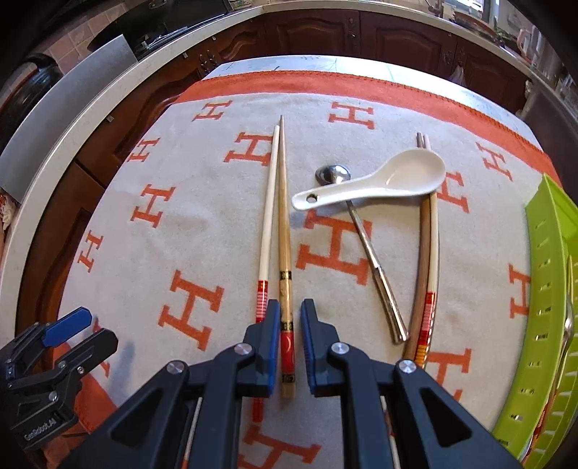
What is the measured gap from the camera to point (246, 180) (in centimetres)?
17.2

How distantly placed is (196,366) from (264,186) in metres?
0.14

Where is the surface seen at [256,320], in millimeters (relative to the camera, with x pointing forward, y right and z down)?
(127, -20, 44)

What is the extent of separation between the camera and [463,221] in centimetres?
13.3

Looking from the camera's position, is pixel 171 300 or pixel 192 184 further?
pixel 192 184

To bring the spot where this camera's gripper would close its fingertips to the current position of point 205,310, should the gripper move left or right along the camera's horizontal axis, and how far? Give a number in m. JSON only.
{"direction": "left", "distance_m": 0.058}

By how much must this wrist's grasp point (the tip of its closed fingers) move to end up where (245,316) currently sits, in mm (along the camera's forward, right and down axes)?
(2, -29, 6)

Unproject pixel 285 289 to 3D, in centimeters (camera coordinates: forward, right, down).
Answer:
(13.2, -0.3, 2.5)

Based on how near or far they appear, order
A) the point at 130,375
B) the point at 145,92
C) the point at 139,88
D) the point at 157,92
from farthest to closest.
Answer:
1. the point at 157,92
2. the point at 145,92
3. the point at 139,88
4. the point at 130,375

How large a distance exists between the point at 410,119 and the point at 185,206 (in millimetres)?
243

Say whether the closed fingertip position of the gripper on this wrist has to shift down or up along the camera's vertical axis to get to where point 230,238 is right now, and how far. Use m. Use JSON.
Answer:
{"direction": "up", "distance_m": 0.043}

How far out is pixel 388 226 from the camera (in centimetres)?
14.1

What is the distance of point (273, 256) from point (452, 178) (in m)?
0.17

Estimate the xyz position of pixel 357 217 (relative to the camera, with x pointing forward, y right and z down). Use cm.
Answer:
(14.4, 4.6, -2.0)

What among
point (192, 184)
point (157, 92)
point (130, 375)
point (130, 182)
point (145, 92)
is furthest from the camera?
point (157, 92)

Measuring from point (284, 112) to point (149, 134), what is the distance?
0.20m

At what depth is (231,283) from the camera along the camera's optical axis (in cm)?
14.1

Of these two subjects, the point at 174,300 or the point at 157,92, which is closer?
the point at 174,300

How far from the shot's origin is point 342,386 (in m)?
0.07

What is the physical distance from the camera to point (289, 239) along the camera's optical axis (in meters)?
0.15

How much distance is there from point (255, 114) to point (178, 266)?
0.588ft

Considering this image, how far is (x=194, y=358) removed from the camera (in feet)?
0.41

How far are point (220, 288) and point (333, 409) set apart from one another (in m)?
0.11

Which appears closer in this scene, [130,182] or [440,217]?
[440,217]

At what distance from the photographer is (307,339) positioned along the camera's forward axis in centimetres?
8.9

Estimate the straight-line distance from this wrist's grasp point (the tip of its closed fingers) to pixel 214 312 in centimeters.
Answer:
5.1

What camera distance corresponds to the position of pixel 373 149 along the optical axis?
0.17m
